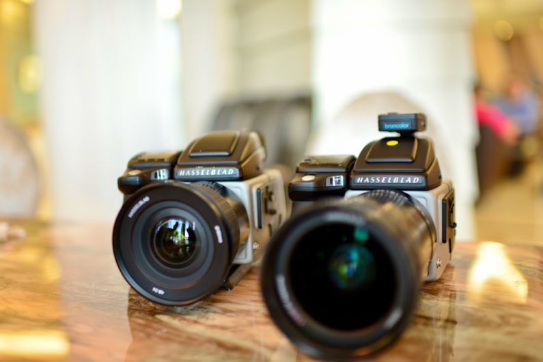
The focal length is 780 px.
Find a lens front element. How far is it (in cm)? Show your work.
Position in the image: (342, 276)
Opposite edges: (307, 233), (378, 319)
Span in pixels = √((378 − 307)² + (319 − 233)²) = 112 px
Real span ≈ 8.2 cm
Distance = focal length × real span / span in pixels = 780 × 8.2 / 112 = 57.1 cm
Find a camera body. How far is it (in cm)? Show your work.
Position in the image: (207, 209)
Opposite edges: (128, 281), (263, 150)
Span in pixels = √((263 − 128)² + (281 − 150)²) = 188 px
Real span ≈ 15.7 cm
Distance = focal length × real span / span in pixels = 780 × 15.7 / 188 = 65.1 cm
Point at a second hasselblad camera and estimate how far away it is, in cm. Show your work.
Position in the image: (359, 242)
Opposite edges: (304, 349), (425, 117)
Span in pixels = √((425 − 304)² + (349 − 117)²) = 262 px
Real span ≈ 19.2 cm
Distance = focal length × real span / span in pixels = 780 × 19.2 / 262 = 57.2 cm
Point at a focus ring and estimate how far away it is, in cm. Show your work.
Position in the image: (223, 208)
Opposite edges: (207, 181), (238, 245)
Span in pixels = √((238 − 207)² + (245 − 181)²) = 71 px
Real span ≈ 5.8 cm
Distance = focal length × real span / span in pixels = 780 × 5.8 / 71 = 63.7 cm
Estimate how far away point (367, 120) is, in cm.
103.5
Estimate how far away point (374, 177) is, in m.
0.658
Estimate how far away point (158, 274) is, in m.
0.649
